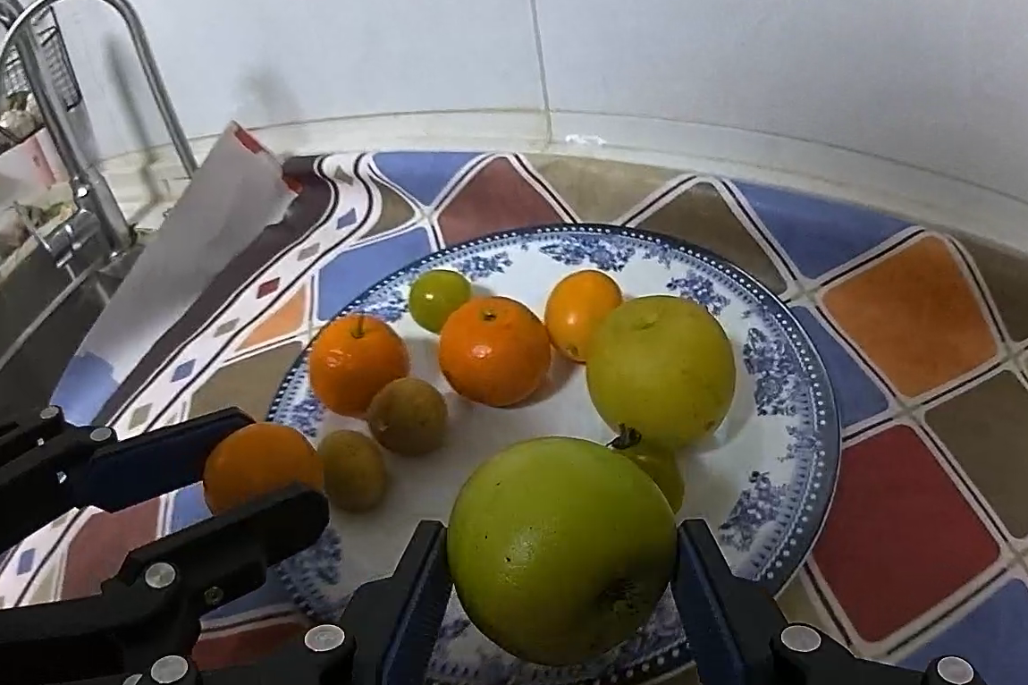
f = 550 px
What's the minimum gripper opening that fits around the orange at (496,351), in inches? 1.6
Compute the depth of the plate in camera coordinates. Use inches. 6.6
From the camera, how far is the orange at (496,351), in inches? 7.6
